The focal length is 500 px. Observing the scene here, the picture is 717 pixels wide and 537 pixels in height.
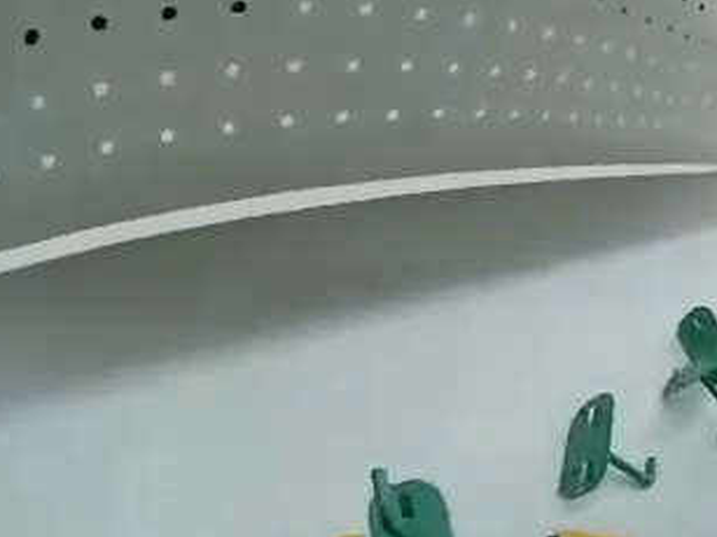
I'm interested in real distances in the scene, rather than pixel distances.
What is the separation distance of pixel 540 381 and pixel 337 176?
0.14 metres

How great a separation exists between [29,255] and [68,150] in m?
0.06

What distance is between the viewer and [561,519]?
0.15 meters

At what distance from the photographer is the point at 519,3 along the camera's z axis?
201 mm

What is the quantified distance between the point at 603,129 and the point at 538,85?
8.4 centimetres

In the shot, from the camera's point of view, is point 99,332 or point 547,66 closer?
point 99,332

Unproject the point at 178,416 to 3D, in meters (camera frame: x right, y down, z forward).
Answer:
(-0.064, 0.049, 0.158)

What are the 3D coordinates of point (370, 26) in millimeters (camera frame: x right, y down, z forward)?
(1, -100, 188)

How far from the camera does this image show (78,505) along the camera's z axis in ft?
0.42

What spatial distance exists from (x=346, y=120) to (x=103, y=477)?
17.6 centimetres

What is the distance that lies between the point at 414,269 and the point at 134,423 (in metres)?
0.14

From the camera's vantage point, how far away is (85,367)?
16.4cm

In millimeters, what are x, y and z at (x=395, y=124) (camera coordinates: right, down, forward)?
(16, -70, 234)

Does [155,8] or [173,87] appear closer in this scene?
[155,8]

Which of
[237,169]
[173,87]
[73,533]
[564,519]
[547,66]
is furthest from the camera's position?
[547,66]

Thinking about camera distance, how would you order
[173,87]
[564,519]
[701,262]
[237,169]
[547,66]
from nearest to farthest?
[564,519]
[173,87]
[237,169]
[547,66]
[701,262]

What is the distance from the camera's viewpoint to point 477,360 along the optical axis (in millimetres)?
195

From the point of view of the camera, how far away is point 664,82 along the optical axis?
283mm

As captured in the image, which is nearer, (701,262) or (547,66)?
(547,66)

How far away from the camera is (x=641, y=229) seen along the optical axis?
292 mm

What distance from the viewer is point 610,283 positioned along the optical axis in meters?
0.24

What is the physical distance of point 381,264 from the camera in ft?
0.74

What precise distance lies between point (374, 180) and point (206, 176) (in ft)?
0.29
